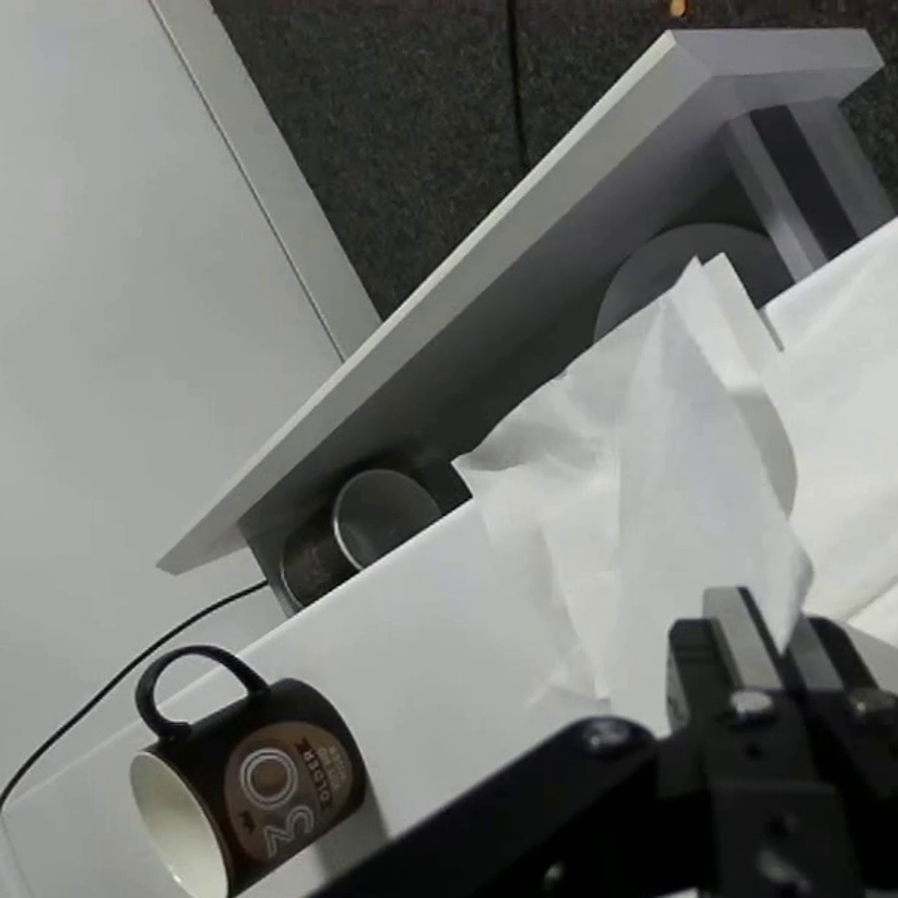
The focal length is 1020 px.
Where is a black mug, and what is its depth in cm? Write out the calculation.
Pixel: (247, 778)
Endpoints: (141, 816), (318, 692)
Size in the image = √((318 − 141)² + (816 − 692)²) = 216 px
Real size ≈ 11.1 cm
Distance = focal length × real size / size in the image = 1020 × 11.1 / 216 = 52.4 cm
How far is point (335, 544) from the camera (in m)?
0.706
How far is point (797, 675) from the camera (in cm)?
14.6
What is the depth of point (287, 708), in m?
0.542
